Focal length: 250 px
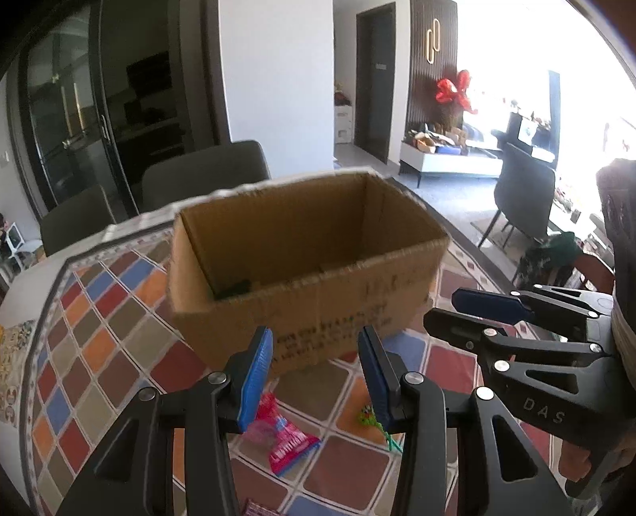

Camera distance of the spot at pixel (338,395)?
23 centimetres
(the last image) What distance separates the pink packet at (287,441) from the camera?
18 centimetres
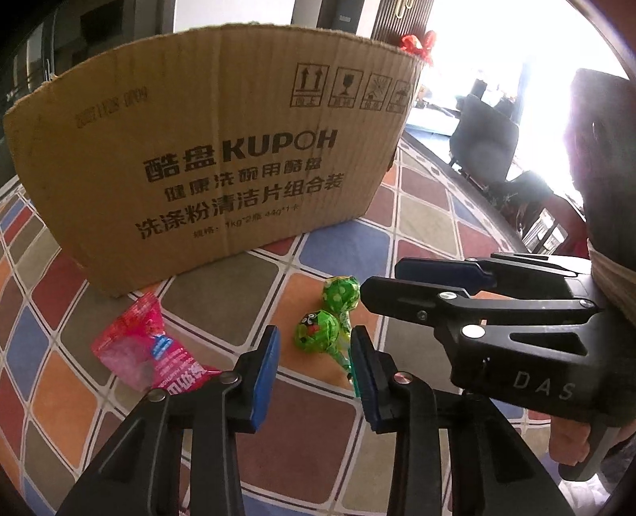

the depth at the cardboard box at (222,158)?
11 centimetres
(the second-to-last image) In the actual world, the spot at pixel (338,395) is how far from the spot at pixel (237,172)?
60 centimetres
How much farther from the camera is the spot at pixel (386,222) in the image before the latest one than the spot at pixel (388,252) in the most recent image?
8 centimetres
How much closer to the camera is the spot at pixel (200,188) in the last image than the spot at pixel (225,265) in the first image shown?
18 centimetres
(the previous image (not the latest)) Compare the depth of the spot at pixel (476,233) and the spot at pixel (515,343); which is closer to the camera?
the spot at pixel (515,343)
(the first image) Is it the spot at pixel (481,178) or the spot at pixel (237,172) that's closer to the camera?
the spot at pixel (237,172)
